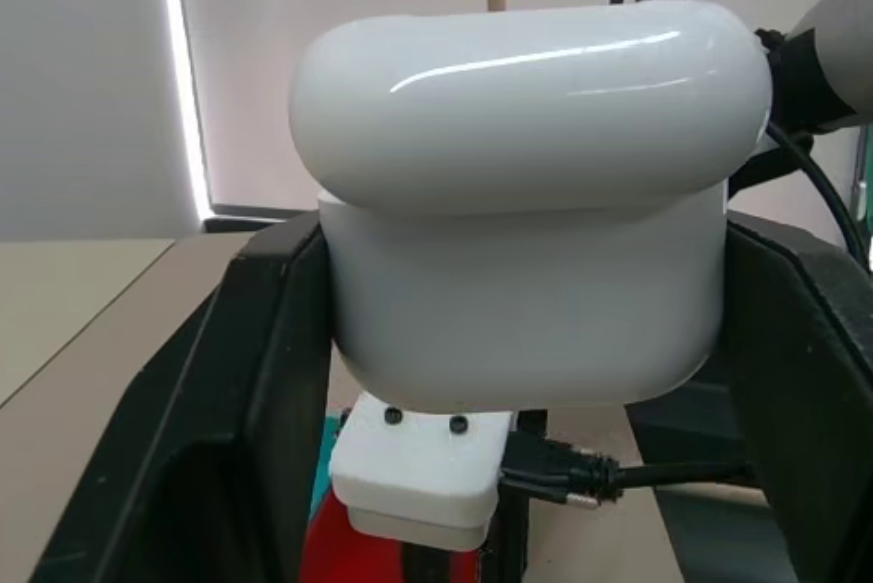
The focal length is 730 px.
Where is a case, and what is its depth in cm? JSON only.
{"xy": [524, 213], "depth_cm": 8.5}
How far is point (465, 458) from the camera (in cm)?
19.6
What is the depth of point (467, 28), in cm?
7.9
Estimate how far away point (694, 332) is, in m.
0.089
